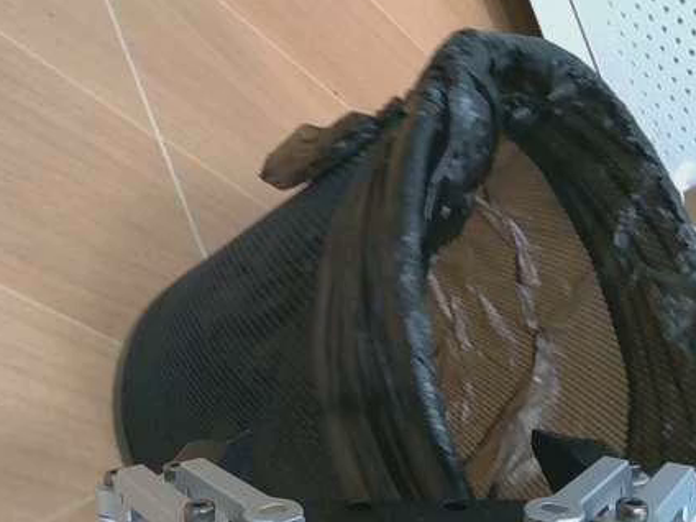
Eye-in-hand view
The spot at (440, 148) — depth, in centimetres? Around 21.1 cm.
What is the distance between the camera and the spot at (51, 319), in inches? Around 14.9 in.
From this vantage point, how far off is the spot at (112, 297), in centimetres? Around 40.5 cm.
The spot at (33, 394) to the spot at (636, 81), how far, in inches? Around 25.8 in.
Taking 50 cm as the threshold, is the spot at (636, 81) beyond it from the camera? Yes.
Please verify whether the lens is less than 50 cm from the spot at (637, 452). Yes.
